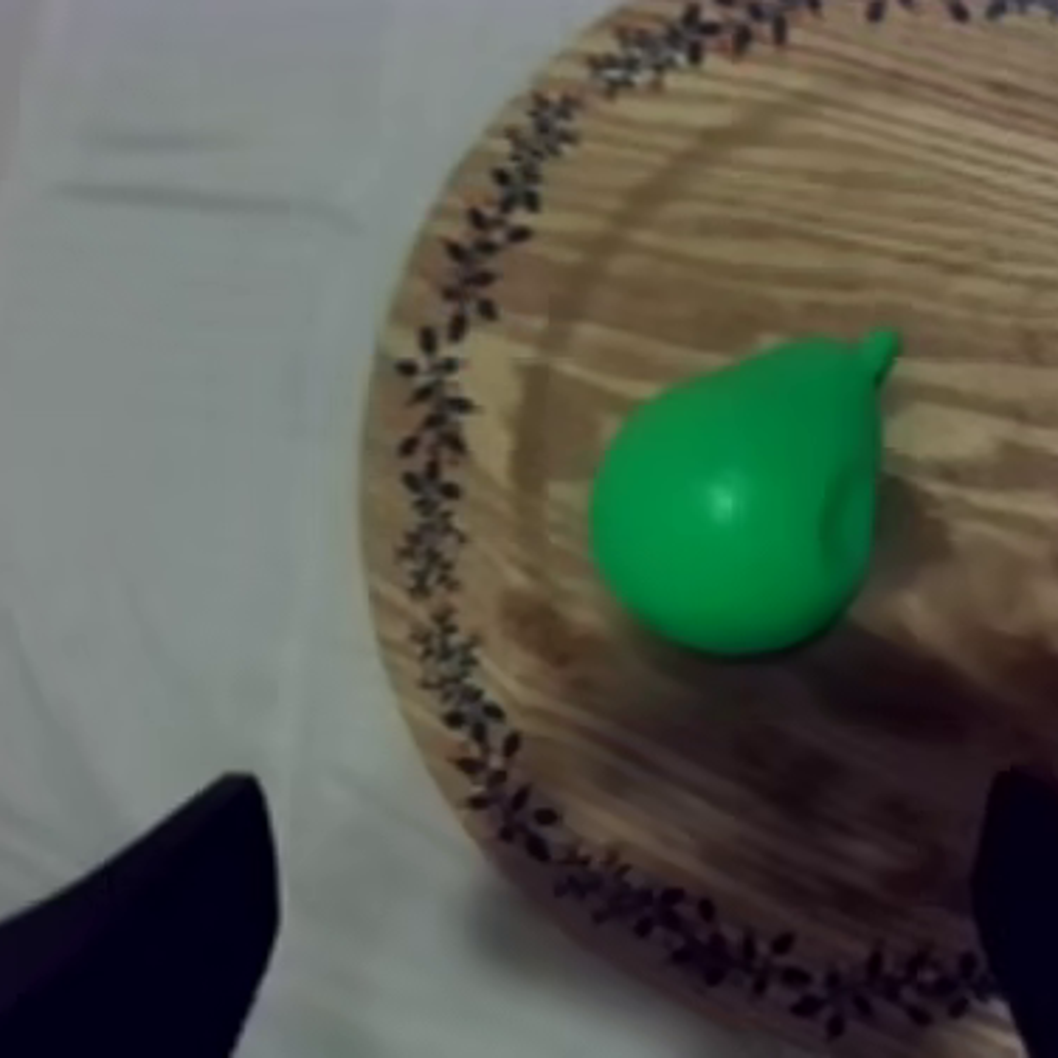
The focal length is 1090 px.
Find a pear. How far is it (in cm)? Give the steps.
Position in the image: (738, 468)
Opposite edges: (713, 651), (754, 355)
Apparent size = √((754 - 713)² + (651 - 355)²) = 299 px
Actual size ≈ 7.6 cm
Distance = focal length · actual size / apparent size = 1090 · 7.6 / 299 = 27.7 cm
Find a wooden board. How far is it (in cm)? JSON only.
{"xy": [1053, 181], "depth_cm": 27.7}
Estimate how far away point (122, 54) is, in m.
0.414
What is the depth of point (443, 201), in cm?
34.3
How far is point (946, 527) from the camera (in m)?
0.295
